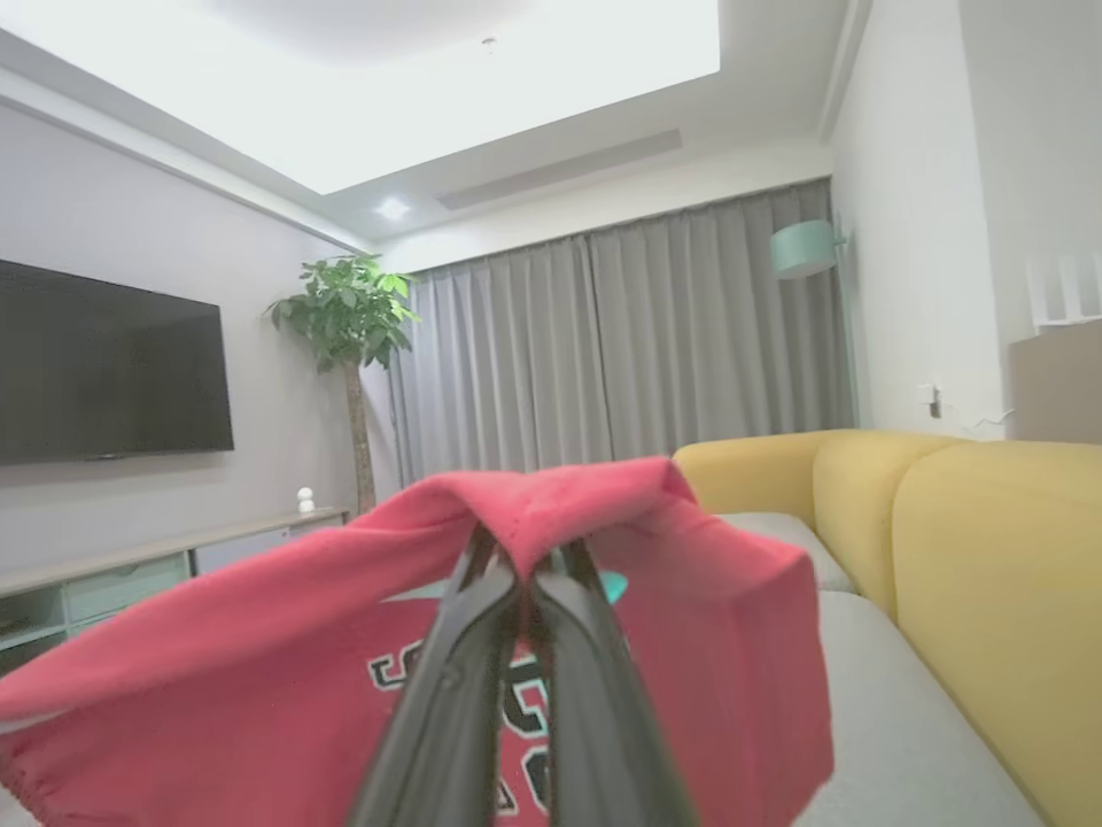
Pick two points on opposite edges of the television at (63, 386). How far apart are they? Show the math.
Real size ≈ 71.0 cm
Edge pixels: (57, 272), (68, 460)
Apparent size = √((68 − 57)² + (460 − 272)²) = 188 px
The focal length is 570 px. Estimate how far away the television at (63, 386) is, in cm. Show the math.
Distance from the camera = focal length × real size / apparent size = 570 × 71.0 / 188 = 215.3 cm
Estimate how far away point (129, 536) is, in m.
2.32
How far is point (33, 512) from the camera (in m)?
2.01
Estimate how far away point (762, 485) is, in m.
2.51
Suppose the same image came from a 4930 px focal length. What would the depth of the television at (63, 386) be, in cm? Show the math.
Distance from the camera = focal length × real size / apparent size = 4930 × 71.0 / 188 = 1861.9 cm
